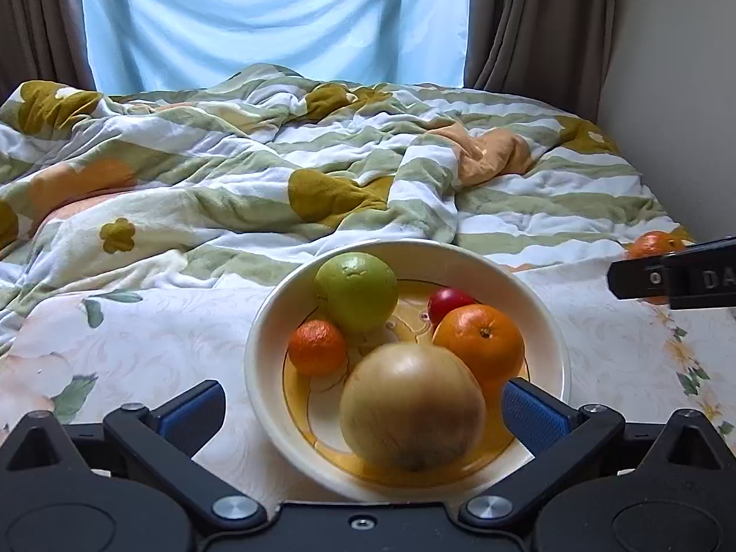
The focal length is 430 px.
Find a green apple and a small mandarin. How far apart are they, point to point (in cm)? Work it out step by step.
Green apple: pixel (357, 292), depth ≈ 26.5 cm
Small mandarin: pixel (318, 347), depth ≈ 25.3 cm
Difference in the image plane ≈ 4.0 cm
Depth difference = 26.5 - 25.3 = 1.2 cm
Straight-line distance = sqrt(difference in the image plane^2 + depth difference^2) = sqrt(4.0^2 + 1.2^2) = 4.2 cm
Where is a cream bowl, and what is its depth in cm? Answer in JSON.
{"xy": [270, 339], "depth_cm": 26.5}
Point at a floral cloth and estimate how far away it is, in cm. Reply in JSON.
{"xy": [143, 344], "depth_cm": 28.9}
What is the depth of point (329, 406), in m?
0.254
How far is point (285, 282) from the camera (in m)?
0.285
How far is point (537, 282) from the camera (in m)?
0.356
